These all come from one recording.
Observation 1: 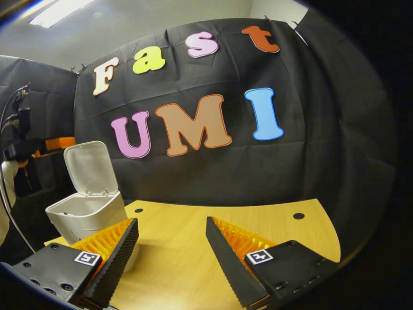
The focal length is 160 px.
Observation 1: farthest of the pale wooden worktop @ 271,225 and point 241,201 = Point 241,201
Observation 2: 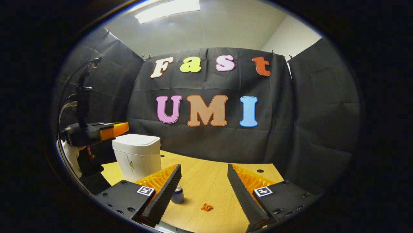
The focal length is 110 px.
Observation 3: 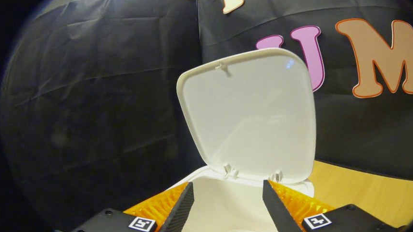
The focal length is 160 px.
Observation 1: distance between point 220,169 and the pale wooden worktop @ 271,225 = 0.396 m
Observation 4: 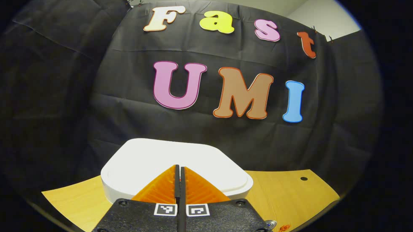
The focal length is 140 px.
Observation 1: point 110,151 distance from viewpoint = 0.911 m
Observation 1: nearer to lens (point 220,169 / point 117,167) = Point 220,169
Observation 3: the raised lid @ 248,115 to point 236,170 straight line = 0.110 m
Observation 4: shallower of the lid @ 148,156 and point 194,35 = The lid @ 148,156
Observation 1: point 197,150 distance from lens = 0.796 m
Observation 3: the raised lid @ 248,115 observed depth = 0.193 m
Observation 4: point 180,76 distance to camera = 0.685 m
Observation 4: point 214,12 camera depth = 0.642 m
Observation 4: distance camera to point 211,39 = 0.664 m
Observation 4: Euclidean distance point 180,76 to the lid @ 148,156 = 0.599 m
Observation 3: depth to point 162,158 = 0.920 m
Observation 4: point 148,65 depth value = 0.669 m
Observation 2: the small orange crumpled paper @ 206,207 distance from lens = 0.318 m
